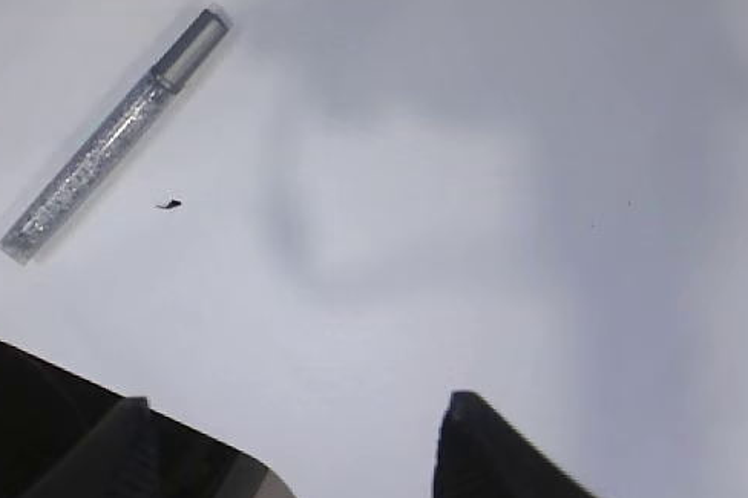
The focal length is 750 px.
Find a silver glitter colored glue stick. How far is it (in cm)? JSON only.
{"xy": [135, 114], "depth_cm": 29.4}
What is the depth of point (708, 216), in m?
0.286
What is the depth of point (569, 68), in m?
0.282
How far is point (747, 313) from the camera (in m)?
0.291
